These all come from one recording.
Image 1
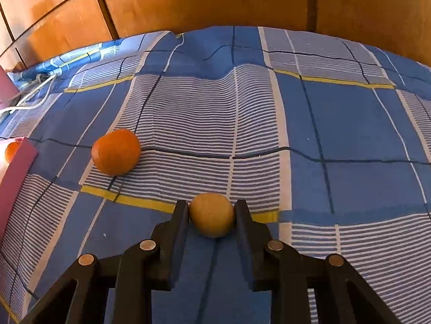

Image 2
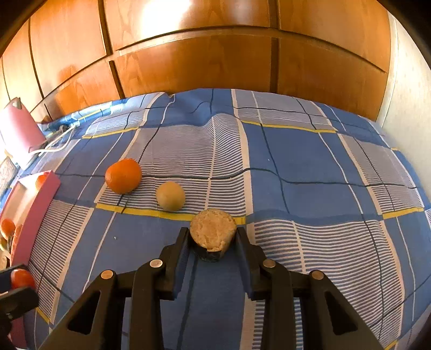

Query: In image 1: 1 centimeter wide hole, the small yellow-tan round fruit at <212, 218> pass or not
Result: no
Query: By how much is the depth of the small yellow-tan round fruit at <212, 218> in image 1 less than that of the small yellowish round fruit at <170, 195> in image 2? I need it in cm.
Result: 3.1 centimeters
